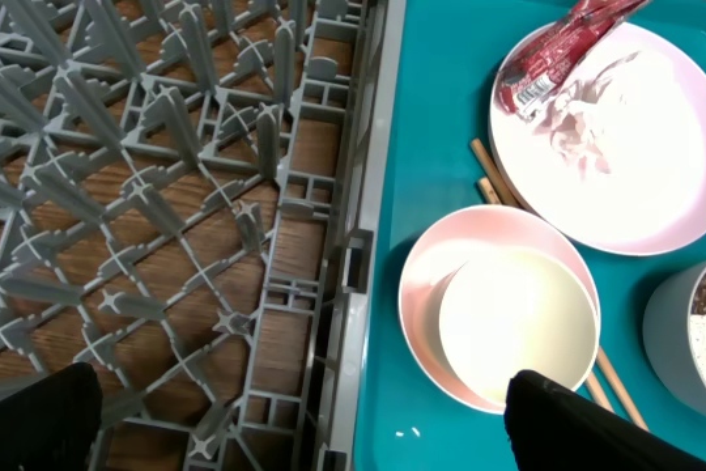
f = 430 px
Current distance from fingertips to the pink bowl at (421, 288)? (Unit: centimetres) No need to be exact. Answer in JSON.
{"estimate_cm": 17}
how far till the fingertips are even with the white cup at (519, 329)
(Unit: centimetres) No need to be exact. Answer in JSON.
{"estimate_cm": 9}
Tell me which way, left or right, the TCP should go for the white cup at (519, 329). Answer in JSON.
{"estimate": "right"}
